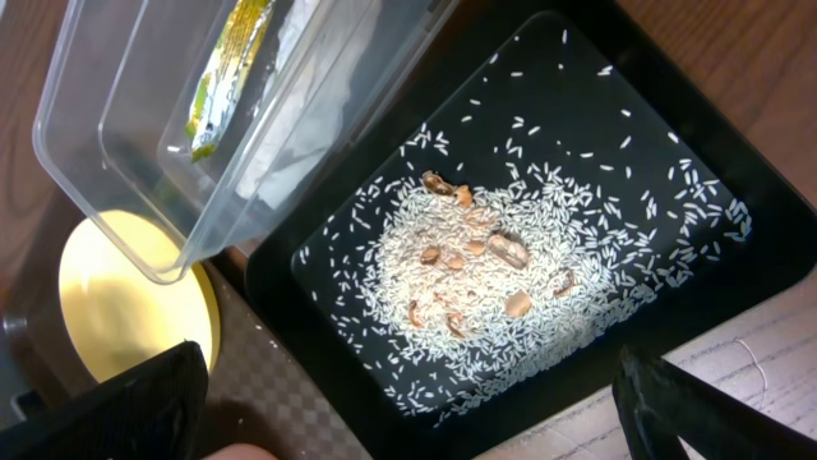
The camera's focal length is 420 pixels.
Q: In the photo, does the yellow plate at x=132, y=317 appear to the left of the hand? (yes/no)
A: yes
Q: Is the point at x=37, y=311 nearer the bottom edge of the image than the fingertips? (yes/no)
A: No.
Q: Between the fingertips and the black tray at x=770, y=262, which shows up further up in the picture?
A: In the picture, the black tray at x=770, y=262 appears further up.
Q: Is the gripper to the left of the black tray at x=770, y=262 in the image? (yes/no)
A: yes
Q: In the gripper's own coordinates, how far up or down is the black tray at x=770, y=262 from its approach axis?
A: Shift 0.027 metres down.
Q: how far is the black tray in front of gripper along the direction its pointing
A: 0.105 metres.
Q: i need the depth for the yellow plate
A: I'd say 0.379 metres.
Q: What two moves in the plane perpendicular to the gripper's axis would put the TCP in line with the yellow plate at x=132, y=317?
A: You'd move 0.253 metres left and 0.161 metres down.
